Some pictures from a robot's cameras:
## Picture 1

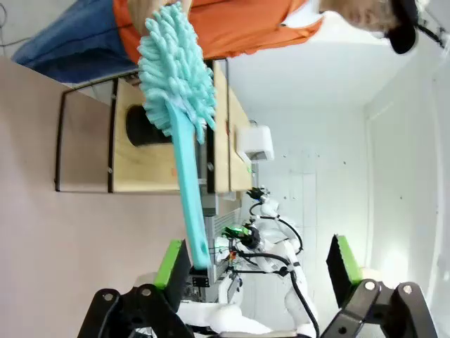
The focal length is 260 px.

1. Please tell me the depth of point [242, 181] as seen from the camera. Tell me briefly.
594 millimeters.
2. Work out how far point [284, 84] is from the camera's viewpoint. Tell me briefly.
Roughly 2808 millimeters from the viewpoint.
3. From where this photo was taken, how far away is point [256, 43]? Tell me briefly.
Roughly 704 millimeters.
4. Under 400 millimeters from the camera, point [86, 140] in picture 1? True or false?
false
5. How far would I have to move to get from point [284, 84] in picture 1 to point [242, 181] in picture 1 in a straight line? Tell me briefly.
Looks like 2538 millimeters.
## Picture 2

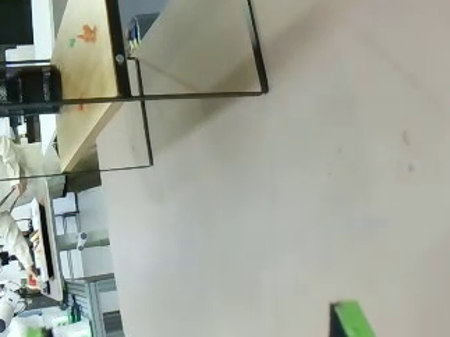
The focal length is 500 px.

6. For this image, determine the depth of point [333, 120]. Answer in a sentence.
The depth is 428 millimeters.
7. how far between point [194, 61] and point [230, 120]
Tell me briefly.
Somewhere around 123 millimeters.
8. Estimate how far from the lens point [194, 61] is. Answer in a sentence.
It's about 668 millimeters away.
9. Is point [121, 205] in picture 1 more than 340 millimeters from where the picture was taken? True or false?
true
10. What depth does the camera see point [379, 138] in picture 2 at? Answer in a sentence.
Its depth is about 381 millimeters.
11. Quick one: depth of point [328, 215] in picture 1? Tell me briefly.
3479 millimeters, roughly.
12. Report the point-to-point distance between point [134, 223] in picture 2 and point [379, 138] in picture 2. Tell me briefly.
approx 707 millimeters
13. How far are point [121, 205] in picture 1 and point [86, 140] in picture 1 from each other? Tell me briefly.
About 219 millimeters, straight-line.
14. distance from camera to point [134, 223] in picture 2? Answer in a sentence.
It's roughly 1005 millimeters from the lens.
